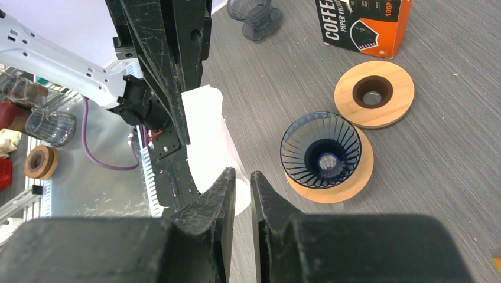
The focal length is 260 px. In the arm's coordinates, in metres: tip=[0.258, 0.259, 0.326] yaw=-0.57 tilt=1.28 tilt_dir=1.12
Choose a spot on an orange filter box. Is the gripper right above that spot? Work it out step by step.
Orange filter box: at (362, 23)
Going straight down, the gripper lands at: (316, 220)
Error right in the picture ≈ 0.116 m
Error up in the picture ≈ 0.290 m
Picture right, in the arm's axes = (cos(yaw), sin(yaw)) = (cos(-0.57), sin(-0.57)) = (0.842, -0.540)
Picture up, in the arm's axes = (-sin(yaw), cos(yaw)) = (0.540, 0.842)
Move = error right * picture right + error up * picture up = 0.116 * (0.842, -0.540) + 0.290 * (0.540, 0.842) = (0.254, 0.182) m
Goal = tip + move = (0.258, 0.259) + (0.254, 0.182) = (0.512, 0.441) m
Distance to move = sqrt(0.254^2 + 0.182^2) = 0.312 m
Lined up (within 0.02 m)? 0.312 >= 0.02, so no
